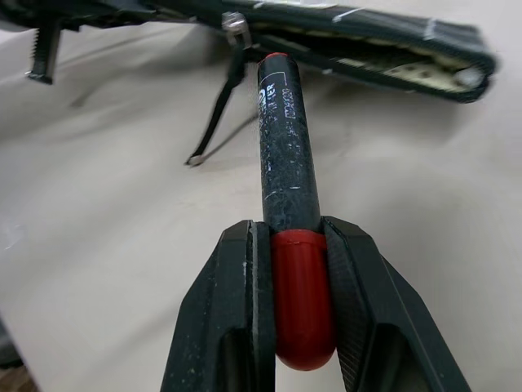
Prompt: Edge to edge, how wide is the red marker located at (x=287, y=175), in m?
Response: 0.016m.

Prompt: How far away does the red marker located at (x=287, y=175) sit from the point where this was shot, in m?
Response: 0.097m.

